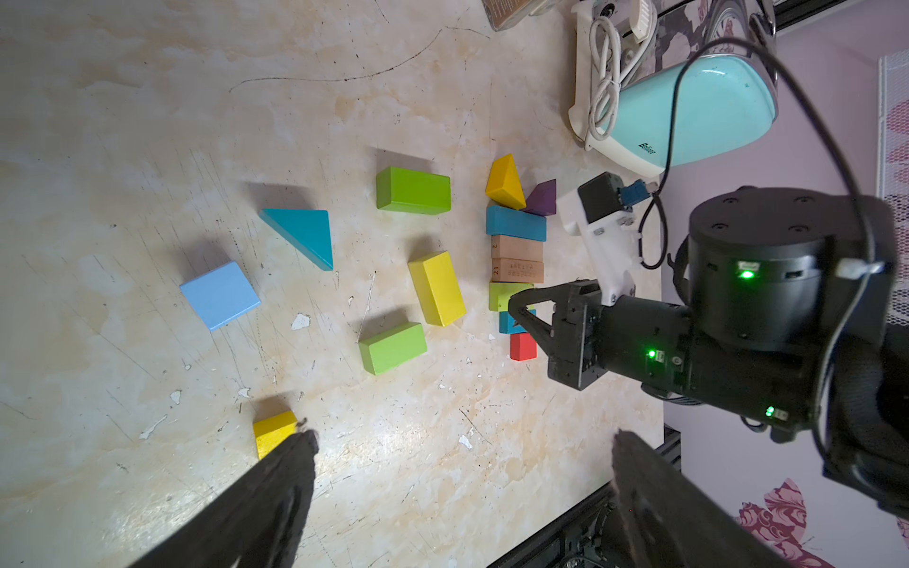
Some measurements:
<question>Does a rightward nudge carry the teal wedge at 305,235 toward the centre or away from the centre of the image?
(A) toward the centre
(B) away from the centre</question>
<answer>A</answer>
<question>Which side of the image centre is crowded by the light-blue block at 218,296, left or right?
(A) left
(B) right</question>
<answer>A</answer>
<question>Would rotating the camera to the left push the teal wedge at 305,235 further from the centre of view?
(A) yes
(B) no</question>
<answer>B</answer>
